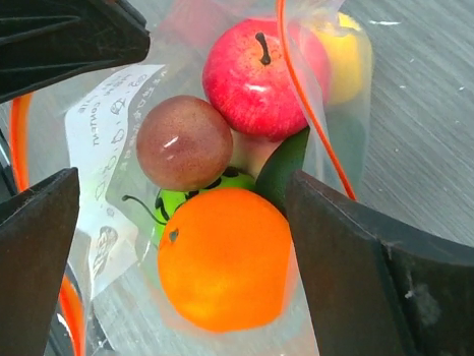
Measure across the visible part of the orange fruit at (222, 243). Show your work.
Physical size ≈ 7.1 cm
Opposite edges: (213, 190), (238, 330)
Size in the image = √((238 − 213)² + (330 − 190)²) = 142 px
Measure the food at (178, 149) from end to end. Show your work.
Physical size ≈ 5.8 cm
Opposite edges: (149, 179), (216, 112)
Size in the image = √((216 − 149)² + (179 − 112)²) = 95 px
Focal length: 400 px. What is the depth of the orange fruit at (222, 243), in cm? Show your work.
Distance from the camera = focal length × physical size ÷ size in the image = 400 × 7.1 ÷ 142 = 20.0 cm
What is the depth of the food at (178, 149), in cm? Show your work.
Distance from the camera = focal length × physical size ÷ size in the image = 400 × 5.8 ÷ 95 = 24.4 cm
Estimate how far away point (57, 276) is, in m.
0.126
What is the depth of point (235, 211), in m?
0.206
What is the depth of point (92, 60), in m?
0.155
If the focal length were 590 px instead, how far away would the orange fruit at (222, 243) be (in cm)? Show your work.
Distance from the camera = focal length × physical size ÷ size in the image = 590 × 7.1 ÷ 142 = 29.5 cm
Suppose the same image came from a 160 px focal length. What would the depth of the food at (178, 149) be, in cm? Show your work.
Distance from the camera = focal length × physical size ÷ size in the image = 160 × 5.8 ÷ 95 = 9.8 cm
